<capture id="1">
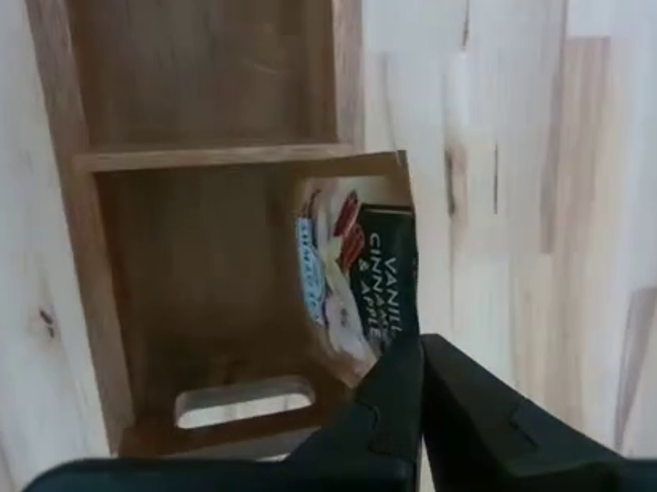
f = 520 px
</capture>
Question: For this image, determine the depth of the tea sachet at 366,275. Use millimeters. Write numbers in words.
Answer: One hundred fifteen millimetres

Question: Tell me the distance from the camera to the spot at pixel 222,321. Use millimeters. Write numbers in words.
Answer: One hundred ninety-three millimetres

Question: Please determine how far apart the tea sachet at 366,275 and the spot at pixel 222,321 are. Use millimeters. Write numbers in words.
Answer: Ninety-four millimetres

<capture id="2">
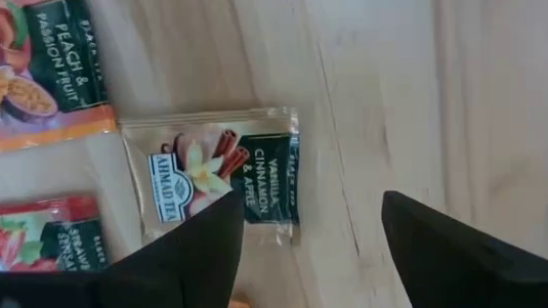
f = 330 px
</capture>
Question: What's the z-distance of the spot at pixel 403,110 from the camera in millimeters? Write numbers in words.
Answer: One hundred forty-four millimetres

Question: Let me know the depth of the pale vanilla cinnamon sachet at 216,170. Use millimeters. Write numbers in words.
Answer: One hundred fifty-two millimetres

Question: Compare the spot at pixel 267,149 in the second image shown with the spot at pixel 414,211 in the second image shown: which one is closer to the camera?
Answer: The spot at pixel 414,211 in the second image shown

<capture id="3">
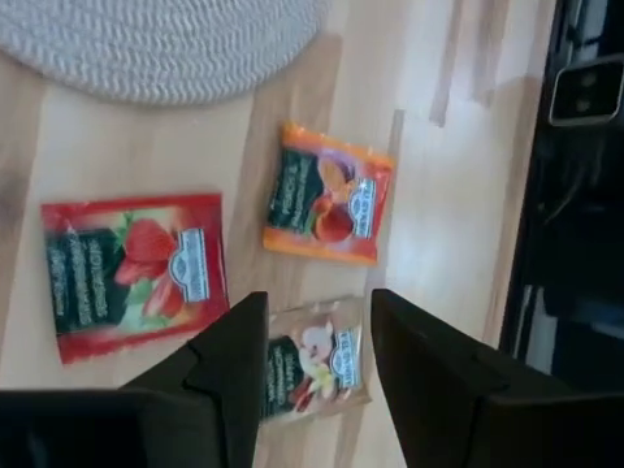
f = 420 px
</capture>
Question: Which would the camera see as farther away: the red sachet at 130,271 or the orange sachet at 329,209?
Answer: The orange sachet

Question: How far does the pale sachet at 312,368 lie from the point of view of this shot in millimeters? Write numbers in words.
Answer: Two hundred thirty millimetres

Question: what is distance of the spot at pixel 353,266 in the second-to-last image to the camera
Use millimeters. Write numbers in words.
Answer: One hundred sixty-nine millimetres

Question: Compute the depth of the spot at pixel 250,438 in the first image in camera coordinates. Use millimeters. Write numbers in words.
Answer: One hundred forty-four millimetres

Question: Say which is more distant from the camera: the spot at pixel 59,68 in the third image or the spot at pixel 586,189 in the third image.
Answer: The spot at pixel 586,189 in the third image

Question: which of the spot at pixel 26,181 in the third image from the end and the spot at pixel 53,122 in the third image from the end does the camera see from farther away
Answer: The spot at pixel 26,181 in the third image from the end

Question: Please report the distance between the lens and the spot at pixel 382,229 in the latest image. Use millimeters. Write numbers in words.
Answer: Two hundred fifty-five millimetres

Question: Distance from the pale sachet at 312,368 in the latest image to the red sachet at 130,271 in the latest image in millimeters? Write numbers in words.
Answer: One hundred eleven millimetres

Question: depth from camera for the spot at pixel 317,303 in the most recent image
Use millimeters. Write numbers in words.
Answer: Two hundred thirty-two millimetres

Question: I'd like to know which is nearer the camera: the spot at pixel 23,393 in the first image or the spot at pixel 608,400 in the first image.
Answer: The spot at pixel 23,393 in the first image

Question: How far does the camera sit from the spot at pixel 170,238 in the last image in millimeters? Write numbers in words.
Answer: One hundred eighty-three millimetres

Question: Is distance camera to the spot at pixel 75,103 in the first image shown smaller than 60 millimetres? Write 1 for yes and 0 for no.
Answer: 0

